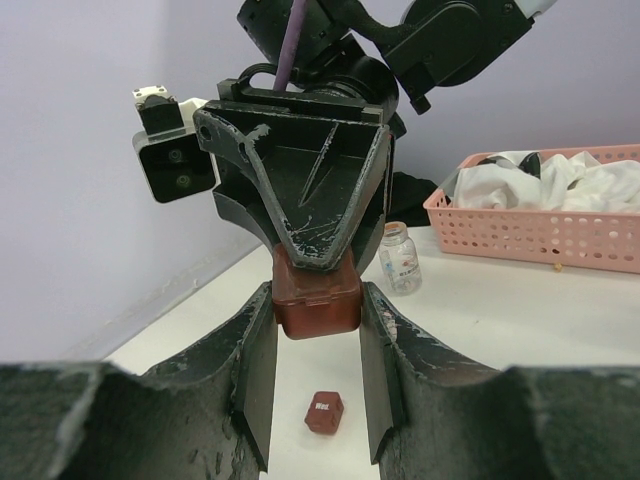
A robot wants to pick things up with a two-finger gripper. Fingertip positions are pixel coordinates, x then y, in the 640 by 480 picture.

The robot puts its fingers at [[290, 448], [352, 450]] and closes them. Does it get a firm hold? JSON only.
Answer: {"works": false, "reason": "misses"}

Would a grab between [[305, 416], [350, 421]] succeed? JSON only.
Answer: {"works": true}

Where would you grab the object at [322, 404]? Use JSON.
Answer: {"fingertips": [[301, 411], [356, 424]]}

